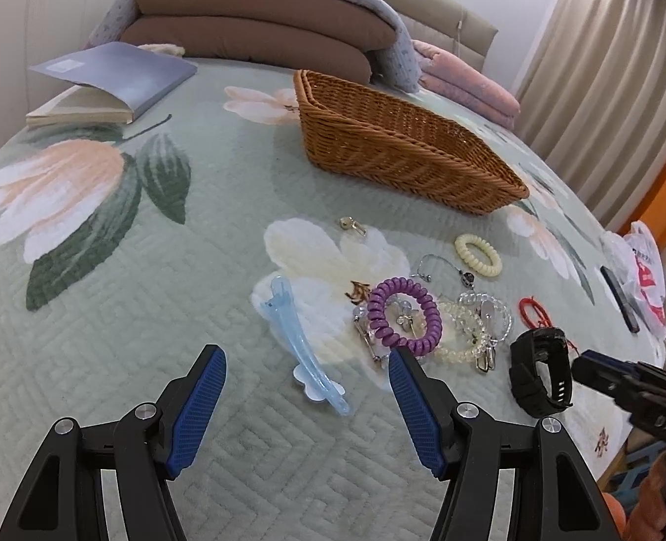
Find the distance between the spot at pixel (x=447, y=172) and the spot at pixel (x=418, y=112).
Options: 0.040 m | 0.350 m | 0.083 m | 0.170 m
0.170 m
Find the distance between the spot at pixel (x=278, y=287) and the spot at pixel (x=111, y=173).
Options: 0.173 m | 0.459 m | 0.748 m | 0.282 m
0.173 m
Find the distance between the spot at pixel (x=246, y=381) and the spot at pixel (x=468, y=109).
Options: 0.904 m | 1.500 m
1.500 m
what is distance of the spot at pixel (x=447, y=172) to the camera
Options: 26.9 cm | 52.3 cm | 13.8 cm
26.9 cm
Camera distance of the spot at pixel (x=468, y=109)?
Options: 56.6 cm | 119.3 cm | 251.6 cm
119.3 cm
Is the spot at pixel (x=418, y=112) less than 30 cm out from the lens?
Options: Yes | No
No
